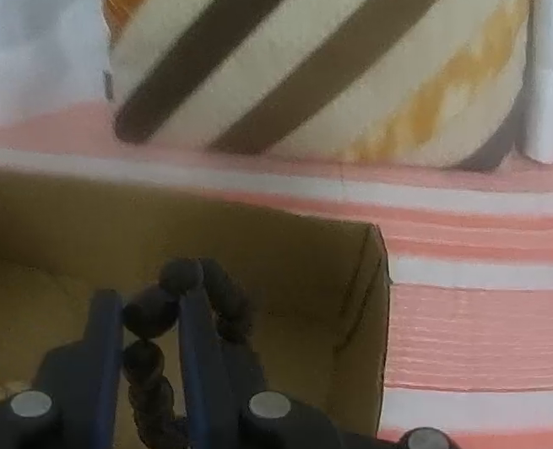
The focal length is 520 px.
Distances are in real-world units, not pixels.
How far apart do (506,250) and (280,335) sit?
0.199 metres

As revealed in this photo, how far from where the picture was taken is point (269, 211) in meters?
0.275

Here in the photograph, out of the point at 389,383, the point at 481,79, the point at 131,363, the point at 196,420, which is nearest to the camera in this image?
the point at 196,420

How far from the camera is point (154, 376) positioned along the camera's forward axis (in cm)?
11.7

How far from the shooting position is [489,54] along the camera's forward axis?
1.247ft

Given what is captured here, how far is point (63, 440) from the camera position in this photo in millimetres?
69

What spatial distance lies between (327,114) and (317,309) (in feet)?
0.548

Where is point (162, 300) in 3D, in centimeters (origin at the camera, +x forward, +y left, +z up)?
(12.1, 2.7, -1.8)

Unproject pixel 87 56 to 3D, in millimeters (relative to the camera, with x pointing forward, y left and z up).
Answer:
(479, 188, 171)

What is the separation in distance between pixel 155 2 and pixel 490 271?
1.097 ft

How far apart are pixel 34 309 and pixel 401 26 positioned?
13.29 inches

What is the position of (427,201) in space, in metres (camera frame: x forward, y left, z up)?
(0.429, -0.129, 0.017)

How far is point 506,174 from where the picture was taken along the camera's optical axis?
1.483 feet

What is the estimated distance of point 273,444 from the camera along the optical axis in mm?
72

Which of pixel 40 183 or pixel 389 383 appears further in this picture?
pixel 389 383

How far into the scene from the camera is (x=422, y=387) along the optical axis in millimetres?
307

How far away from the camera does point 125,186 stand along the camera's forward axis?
280 mm

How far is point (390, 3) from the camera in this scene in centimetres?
35.8

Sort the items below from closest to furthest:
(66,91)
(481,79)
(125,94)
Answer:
(481,79)
(125,94)
(66,91)

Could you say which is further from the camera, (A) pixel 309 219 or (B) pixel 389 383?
(B) pixel 389 383

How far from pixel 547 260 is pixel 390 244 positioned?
137 mm

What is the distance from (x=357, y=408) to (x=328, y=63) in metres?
0.257
